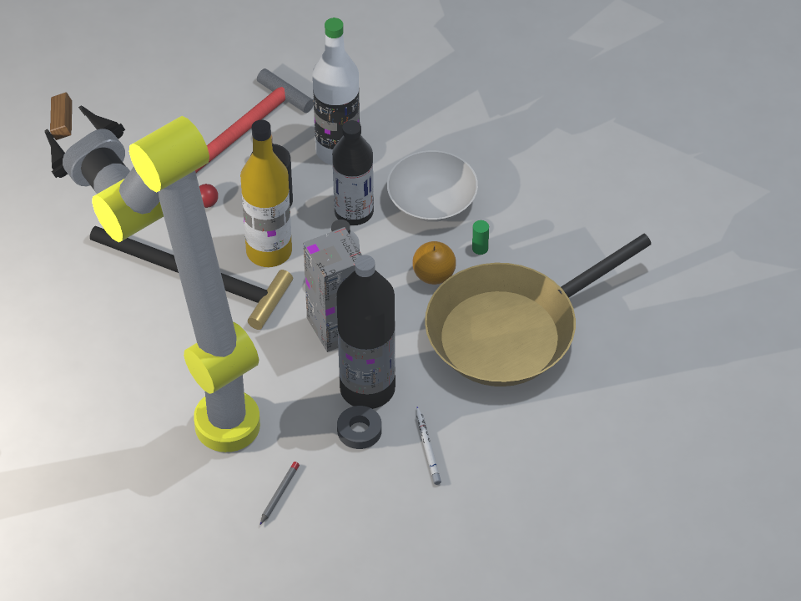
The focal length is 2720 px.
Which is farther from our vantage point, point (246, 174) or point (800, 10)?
point (800, 10)

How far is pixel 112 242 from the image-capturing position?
4459mm

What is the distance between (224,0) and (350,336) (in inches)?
36.94

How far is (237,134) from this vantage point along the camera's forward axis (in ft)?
15.11

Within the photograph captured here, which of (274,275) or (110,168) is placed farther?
(274,275)

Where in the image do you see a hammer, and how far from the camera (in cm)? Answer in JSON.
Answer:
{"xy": [231, 284], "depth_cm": 439.9}

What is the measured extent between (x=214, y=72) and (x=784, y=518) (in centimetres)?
129.9

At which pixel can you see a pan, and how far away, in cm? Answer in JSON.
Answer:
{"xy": [509, 318], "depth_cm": 437.9}

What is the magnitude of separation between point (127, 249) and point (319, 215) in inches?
12.83

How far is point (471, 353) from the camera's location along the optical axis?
4.34 metres

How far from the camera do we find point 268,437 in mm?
4240

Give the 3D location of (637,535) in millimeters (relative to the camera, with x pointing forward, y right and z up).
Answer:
(4126, 360, -356)

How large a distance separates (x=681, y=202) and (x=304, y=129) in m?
0.65

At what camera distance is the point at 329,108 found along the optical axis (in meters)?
4.48

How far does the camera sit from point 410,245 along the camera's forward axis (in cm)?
447.9

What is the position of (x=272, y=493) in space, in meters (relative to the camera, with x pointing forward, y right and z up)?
(4.175, -0.197, -0.296)

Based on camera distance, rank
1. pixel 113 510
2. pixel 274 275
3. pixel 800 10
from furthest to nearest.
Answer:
pixel 800 10 > pixel 274 275 > pixel 113 510

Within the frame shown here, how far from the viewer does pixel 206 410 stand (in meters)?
4.23

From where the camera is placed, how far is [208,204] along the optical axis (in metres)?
4.51
